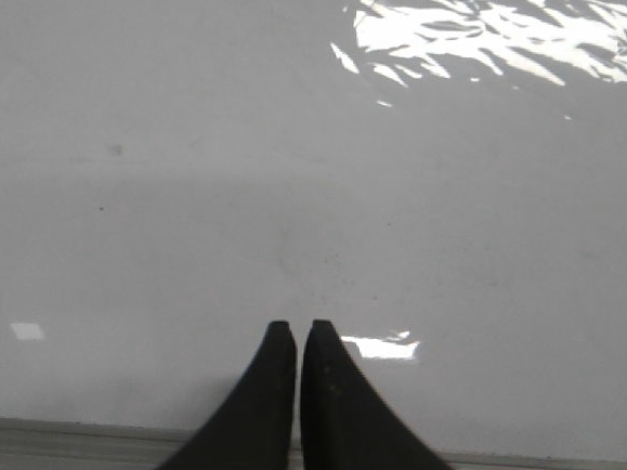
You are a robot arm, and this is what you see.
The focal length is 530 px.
Question: How far into the scene is the spot at <278, 211>, counting from the camera? Use a full sentence.
Answer: The spot at <278, 211> lies at roughly 16 cm from the camera.

Question: What distance is the spot at <231, 76> from the camera at? Use a full sentence.
Answer: The spot at <231, 76> lies at roughly 16 cm from the camera.

Question: Say the depth of the spot at <200, 199>. Use a full sentence.
Answer: The picture puts the spot at <200, 199> at a depth of 16 cm.

Question: Compute the norm of the vector from the spot at <59, 446> to the spot at <436, 273>. Use a full sentence.
Answer: A string stretched from the spot at <59, 446> to the spot at <436, 273> would measure 11 cm.

Question: Checking: how far is the spot at <200, 199> from the spot at <559, 415>? Reply in plain English.
Answer: Straight-line distance, the spot at <200, 199> to the spot at <559, 415>: 12 cm.

Question: Could you estimate how far the spot at <59, 446> is from the camera? Use a full sentence.
Answer: The picture puts the spot at <59, 446> at a depth of 14 cm.

